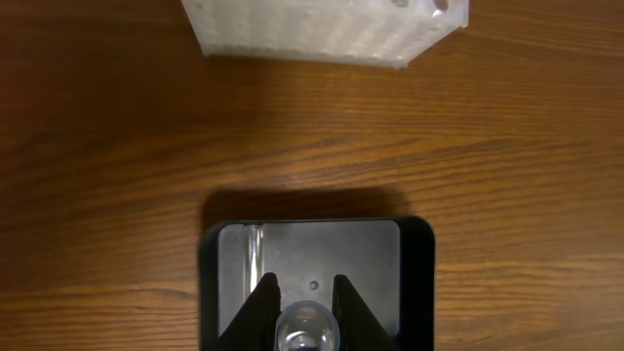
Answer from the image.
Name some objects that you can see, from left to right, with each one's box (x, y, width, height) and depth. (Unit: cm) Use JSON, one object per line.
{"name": "white plastic basket", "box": [182, 0, 287, 67], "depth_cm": 23.2}
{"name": "black tray", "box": [198, 216, 237, 135], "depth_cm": 27.1}

